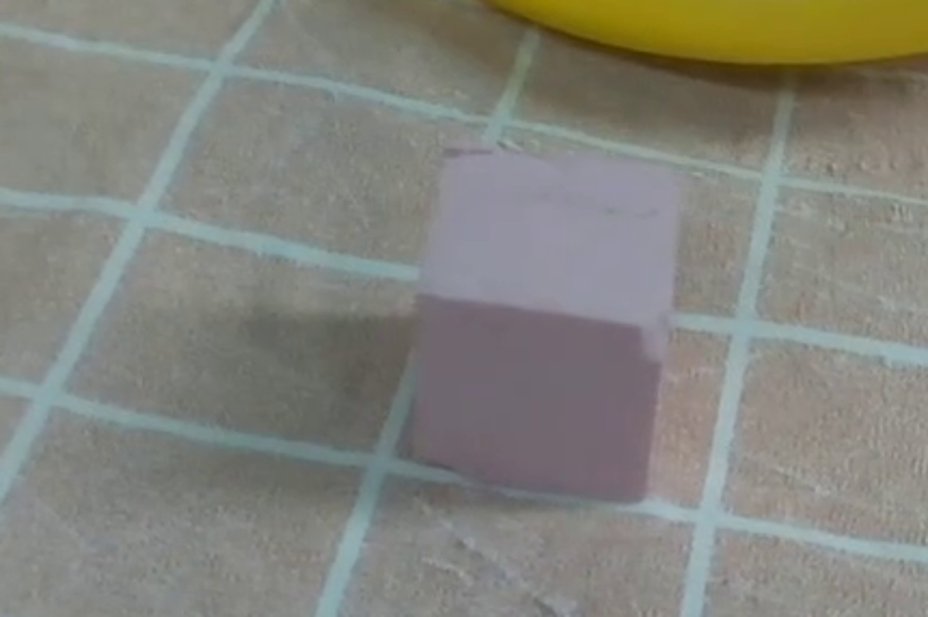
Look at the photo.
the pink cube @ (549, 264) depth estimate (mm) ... 265
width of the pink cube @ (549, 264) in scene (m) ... 0.03
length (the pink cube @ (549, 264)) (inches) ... 2
